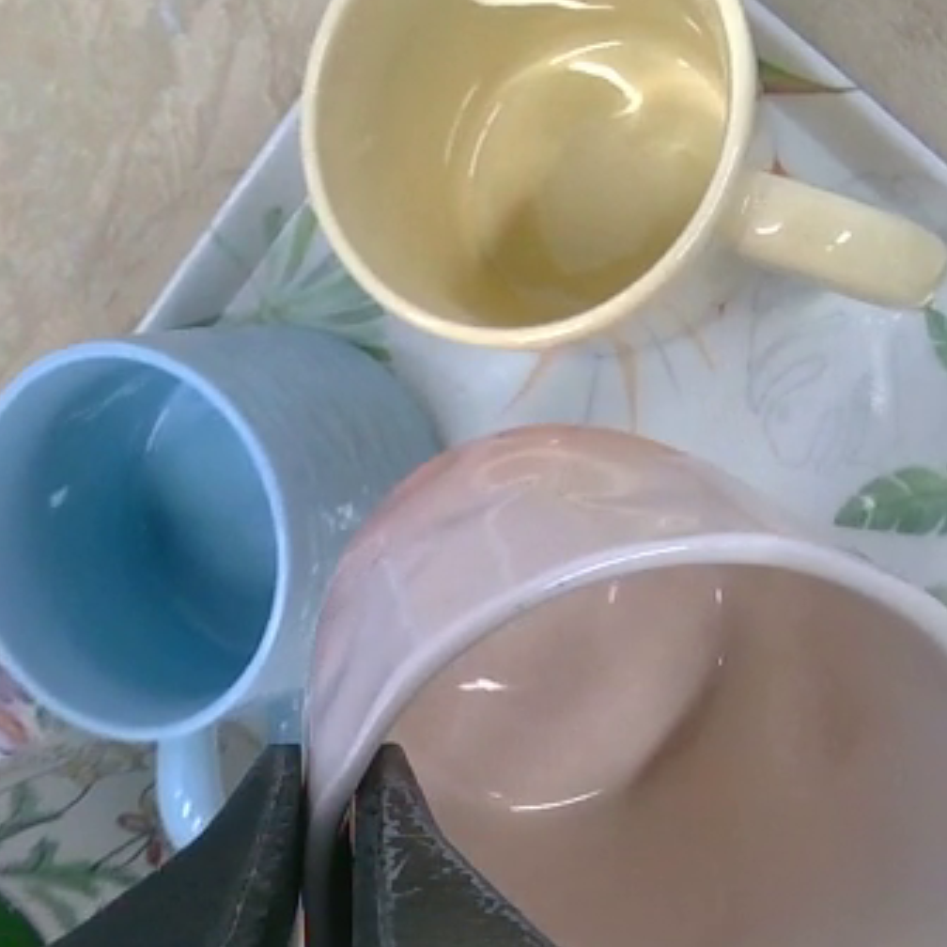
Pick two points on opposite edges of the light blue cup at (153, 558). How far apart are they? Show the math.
Physical size ≈ 11.8 cm
Opposite edges: (26, 686), (359, 353)
Size in pixels = √((359 − 26)² + (686 − 353)²) = 471 px
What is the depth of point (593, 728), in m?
0.20
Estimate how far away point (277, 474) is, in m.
0.23
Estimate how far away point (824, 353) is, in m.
0.26
